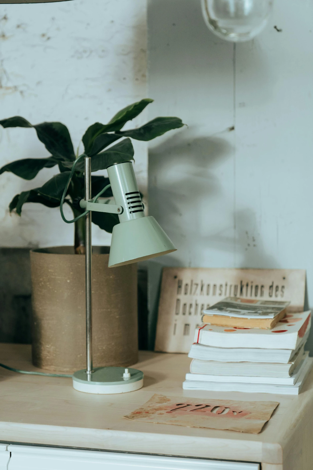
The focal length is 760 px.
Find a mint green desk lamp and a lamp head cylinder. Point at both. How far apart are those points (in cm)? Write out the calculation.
Mint green desk lamp: pixel (122, 253), depth ≈ 131.3 cm
Lamp head cylinder: pixel (133, 222), depth ≈ 132.4 cm
Gap across the image ≈ 5.8 cm
Depth gap = 132.4 - 131.3 = 1.1 cm
Total distance = √(gap across the image² + depth gap²) = √(5.8² + 1.1²) = 5.9 cm
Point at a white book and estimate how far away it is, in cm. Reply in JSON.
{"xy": [253, 378], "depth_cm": 137.5}
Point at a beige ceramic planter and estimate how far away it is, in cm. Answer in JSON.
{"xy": [71, 310], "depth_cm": 150.0}
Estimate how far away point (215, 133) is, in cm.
170.1
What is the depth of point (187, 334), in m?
1.677
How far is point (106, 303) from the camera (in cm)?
150.7
